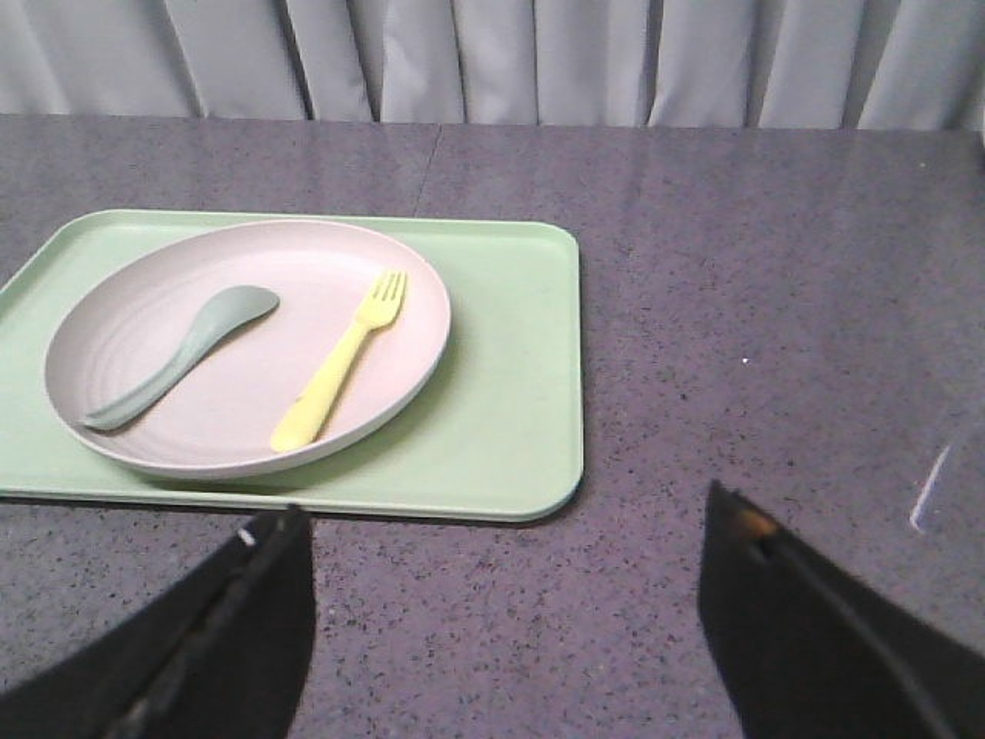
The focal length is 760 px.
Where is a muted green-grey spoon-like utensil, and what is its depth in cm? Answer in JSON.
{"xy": [240, 304], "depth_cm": 46.9}
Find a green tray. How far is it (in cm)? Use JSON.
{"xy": [484, 447], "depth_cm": 40.0}
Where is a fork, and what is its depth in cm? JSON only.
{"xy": [305, 416], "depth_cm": 41.9}
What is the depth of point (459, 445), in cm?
40.1
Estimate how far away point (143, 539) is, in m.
0.364
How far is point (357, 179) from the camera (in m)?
0.639
